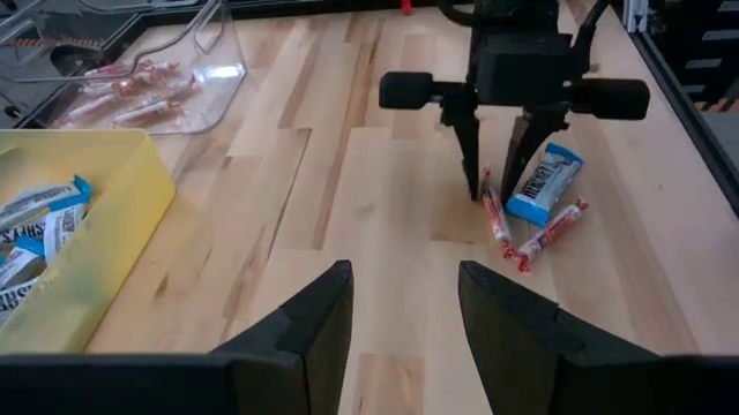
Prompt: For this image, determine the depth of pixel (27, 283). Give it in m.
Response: 0.288 metres

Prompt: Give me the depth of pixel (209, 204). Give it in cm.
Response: 35.5 centimetres

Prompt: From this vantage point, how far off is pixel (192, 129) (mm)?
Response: 433 millimetres

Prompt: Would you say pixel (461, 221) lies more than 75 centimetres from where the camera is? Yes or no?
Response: no

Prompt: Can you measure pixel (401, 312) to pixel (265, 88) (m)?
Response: 0.345 metres

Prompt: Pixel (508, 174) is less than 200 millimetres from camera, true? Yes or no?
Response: no

